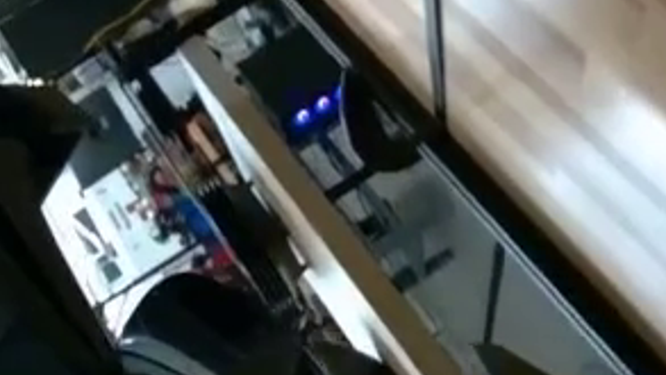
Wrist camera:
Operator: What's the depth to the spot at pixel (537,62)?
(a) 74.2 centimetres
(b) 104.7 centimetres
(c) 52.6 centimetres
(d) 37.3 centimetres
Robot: (d)
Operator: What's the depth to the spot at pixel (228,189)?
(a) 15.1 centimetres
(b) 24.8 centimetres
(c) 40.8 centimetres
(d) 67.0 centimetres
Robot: (c)
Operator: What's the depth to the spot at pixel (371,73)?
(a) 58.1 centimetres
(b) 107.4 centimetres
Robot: (a)
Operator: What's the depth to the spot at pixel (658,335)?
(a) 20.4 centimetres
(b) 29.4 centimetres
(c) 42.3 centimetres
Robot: (c)
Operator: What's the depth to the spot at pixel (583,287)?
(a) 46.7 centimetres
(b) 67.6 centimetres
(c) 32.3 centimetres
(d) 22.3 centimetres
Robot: (a)
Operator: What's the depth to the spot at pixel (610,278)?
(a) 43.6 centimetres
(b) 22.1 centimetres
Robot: (a)
